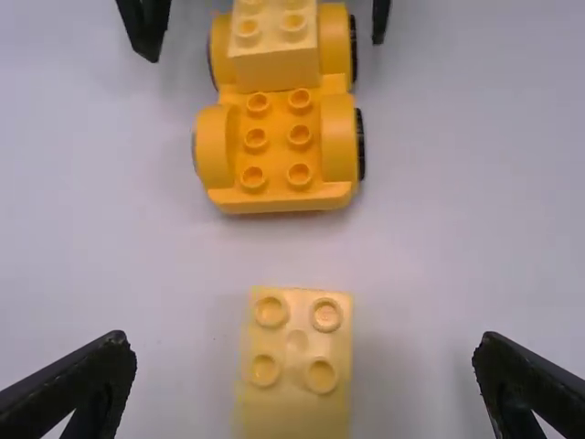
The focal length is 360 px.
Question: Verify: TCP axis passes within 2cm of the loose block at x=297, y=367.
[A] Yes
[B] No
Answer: A

